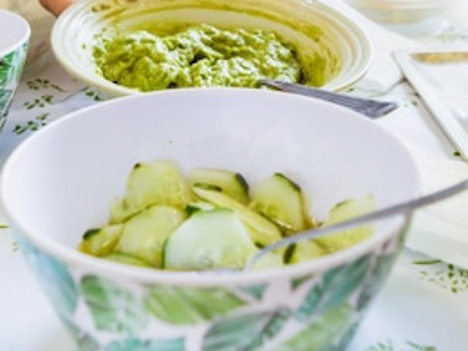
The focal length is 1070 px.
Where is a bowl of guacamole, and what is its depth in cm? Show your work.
Position in the image: (206, 38)
Endpoints: (51, 35), (369, 46)
Span in the image = √((369 - 51)² + (46 - 35)²) = 318 px
Actual span ≈ 22.6 cm
Depth = focal length · actual span / span in the image = 1070 · 22.6 / 318 = 76.0 cm
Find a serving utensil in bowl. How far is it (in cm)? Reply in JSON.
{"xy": [371, 216], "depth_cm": 46.5}
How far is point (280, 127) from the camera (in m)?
0.57
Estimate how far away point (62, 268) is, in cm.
45.3
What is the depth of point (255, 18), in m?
0.80
